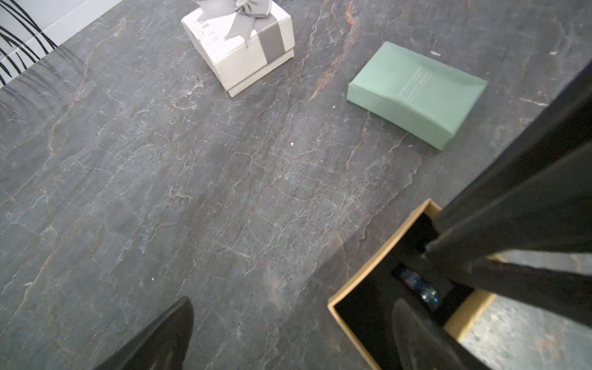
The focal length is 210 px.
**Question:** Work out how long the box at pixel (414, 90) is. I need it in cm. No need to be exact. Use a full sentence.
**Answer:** The actual length of the box at pixel (414, 90) is close to 8 cm.

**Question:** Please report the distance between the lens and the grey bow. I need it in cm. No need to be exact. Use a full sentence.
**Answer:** From the viewpoint of this photo, the grey bow is 17 cm away.

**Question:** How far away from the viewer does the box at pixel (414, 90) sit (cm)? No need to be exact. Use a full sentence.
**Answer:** The box at pixel (414, 90) has a depth from the camera of 15 cm.

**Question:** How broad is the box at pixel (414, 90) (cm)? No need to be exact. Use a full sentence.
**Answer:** The box at pixel (414, 90) is approximately 5 cm in width.

